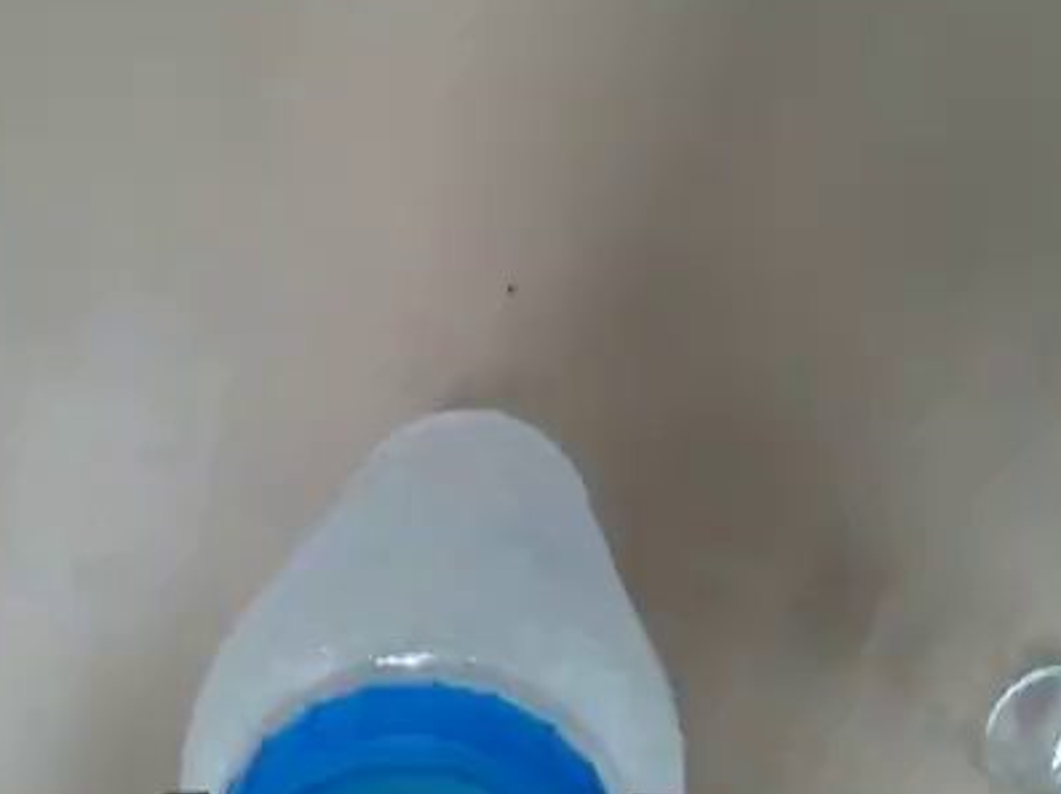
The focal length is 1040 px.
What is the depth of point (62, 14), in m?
0.387
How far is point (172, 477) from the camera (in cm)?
41.5
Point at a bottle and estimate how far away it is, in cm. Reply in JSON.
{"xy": [436, 712], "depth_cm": 13.9}
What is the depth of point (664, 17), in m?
0.384
